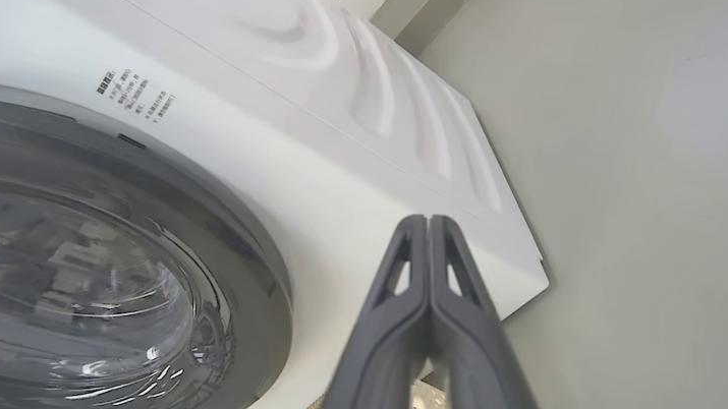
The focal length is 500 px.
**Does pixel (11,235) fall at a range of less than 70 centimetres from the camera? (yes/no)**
Yes

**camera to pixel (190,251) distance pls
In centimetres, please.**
41.8 centimetres

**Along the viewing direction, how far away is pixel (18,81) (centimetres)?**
34.4 centimetres

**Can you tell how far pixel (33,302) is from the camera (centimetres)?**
53.8 centimetres

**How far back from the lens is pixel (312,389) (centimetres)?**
62.2 centimetres

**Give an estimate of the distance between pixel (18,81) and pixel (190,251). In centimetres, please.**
16.8 centimetres

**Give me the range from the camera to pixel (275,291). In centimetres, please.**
44.1 centimetres

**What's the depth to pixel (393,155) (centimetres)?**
47.0 centimetres

